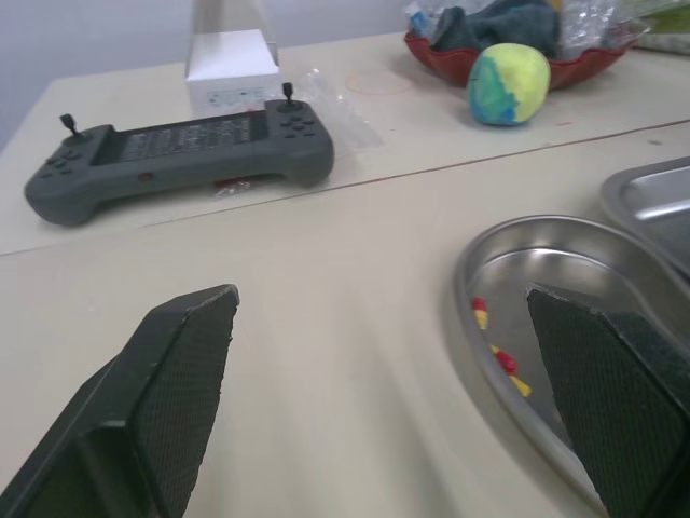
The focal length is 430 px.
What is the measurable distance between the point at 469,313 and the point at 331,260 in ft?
0.311

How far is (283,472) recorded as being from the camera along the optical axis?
0.162 meters

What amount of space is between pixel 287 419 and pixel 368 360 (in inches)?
1.76

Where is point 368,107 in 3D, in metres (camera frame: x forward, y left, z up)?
(0.439, -0.021, 0.159)

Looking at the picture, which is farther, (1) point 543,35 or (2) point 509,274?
(1) point 543,35

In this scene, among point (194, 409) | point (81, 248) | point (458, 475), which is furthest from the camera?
point (81, 248)

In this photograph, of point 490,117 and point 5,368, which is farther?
point 490,117

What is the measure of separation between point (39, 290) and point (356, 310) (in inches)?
7.61

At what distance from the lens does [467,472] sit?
6.14 inches

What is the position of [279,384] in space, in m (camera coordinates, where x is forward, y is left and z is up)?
(0.191, 0.031, -0.056)

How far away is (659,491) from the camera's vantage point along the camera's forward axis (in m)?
0.061

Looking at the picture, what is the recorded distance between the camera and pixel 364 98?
18.02 inches

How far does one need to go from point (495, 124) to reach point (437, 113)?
5.9 cm

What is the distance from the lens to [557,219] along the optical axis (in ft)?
0.790

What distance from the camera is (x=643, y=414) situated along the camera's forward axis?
6.3 cm

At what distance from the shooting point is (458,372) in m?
0.189

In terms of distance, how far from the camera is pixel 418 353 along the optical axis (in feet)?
0.651

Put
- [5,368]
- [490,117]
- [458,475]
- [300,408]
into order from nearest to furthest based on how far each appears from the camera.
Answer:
1. [458,475]
2. [300,408]
3. [5,368]
4. [490,117]

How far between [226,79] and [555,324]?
0.358 metres

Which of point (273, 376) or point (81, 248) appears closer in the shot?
point (273, 376)

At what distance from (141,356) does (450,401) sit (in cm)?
14.3

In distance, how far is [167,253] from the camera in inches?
10.78

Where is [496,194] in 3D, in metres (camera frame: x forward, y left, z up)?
(0.301, -0.106, 0.047)
